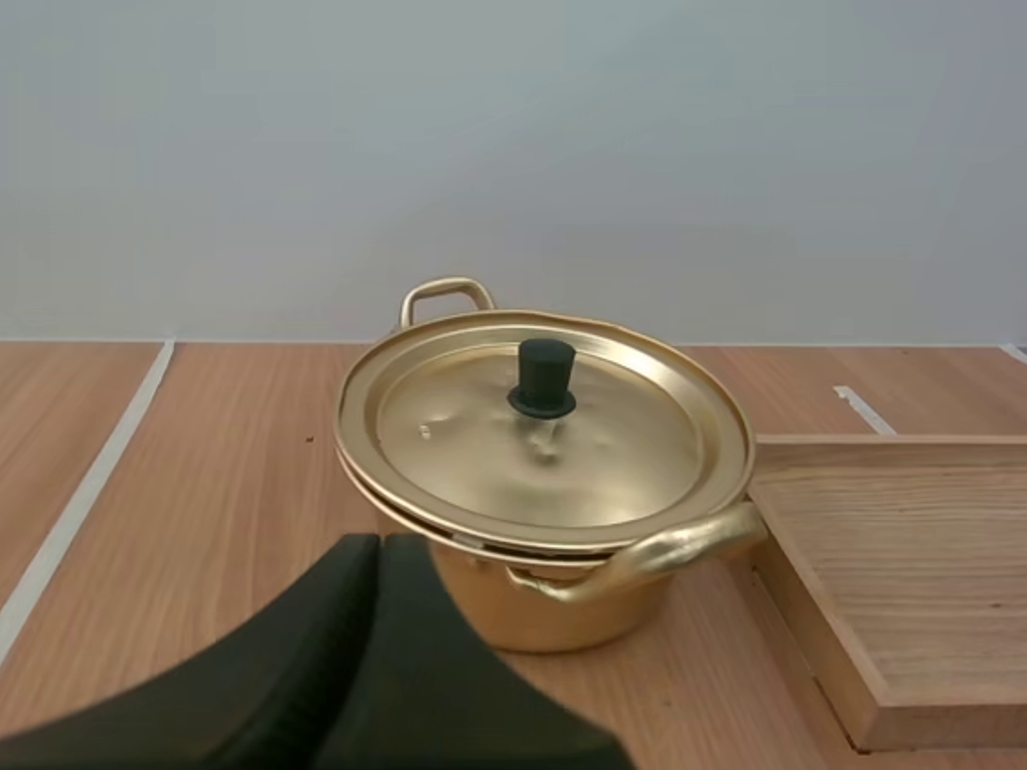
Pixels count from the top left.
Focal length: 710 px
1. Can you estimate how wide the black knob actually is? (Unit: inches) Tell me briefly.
Around 0.8 inches across.
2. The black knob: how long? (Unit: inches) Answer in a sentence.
I'd put the black knob at 1.2 inches.
